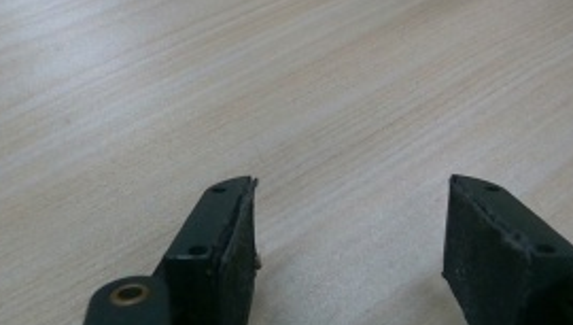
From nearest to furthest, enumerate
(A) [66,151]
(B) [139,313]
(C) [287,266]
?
(B) [139,313] < (C) [287,266] < (A) [66,151]

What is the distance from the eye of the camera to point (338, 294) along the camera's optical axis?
10.8 centimetres

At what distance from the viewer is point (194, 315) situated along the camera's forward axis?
72 millimetres

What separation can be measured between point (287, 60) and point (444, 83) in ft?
0.17

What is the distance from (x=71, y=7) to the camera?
18.0cm

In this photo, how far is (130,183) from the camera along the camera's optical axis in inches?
5.10

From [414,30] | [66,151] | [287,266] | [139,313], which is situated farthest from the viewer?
[414,30]

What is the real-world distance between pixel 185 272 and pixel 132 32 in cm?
12.3

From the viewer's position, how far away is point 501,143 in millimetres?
133

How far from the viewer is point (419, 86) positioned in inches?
5.86

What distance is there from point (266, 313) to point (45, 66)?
11.5 centimetres

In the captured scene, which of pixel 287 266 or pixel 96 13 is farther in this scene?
pixel 96 13

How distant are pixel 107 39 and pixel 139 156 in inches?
2.23

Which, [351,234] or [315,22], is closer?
[351,234]

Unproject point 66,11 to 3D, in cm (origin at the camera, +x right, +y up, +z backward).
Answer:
(-8.2, 5.6, -17.9)

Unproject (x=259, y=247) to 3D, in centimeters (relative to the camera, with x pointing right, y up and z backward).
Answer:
(-0.6, -2.1, -11.7)

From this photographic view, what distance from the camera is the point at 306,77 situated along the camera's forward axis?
0.15 metres

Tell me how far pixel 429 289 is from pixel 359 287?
0.66 inches

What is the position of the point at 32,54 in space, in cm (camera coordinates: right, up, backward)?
(-8.7, 3.7, -16.5)

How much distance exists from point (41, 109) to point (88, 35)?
0.120 ft

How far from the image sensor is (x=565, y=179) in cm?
12.5

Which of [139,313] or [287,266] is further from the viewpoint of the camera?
[287,266]

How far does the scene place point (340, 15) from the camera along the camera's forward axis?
17.2cm
